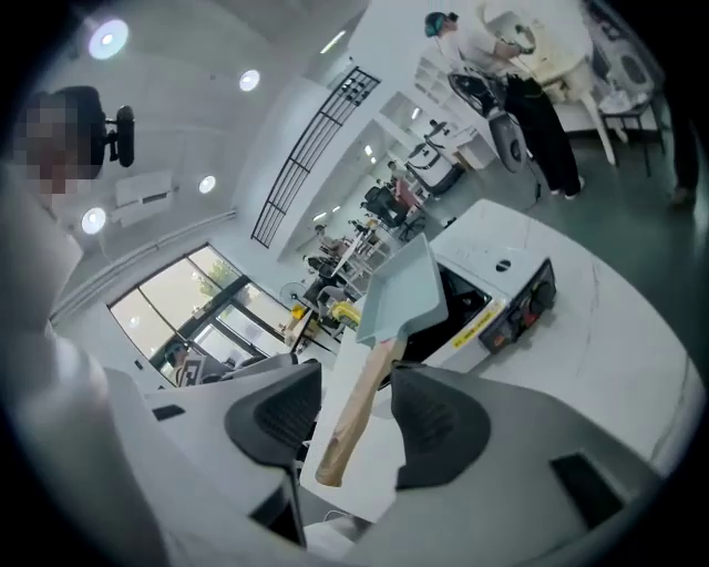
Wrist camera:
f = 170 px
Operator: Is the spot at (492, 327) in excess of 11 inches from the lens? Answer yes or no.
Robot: no
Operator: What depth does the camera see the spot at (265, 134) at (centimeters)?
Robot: 338.1 centimeters
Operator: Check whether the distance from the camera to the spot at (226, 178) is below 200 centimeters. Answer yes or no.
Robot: no
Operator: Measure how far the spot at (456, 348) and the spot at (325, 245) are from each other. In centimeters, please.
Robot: 345.5 centimeters
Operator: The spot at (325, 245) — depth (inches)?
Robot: 135.8 inches
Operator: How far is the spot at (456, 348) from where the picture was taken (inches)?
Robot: 7.0 inches
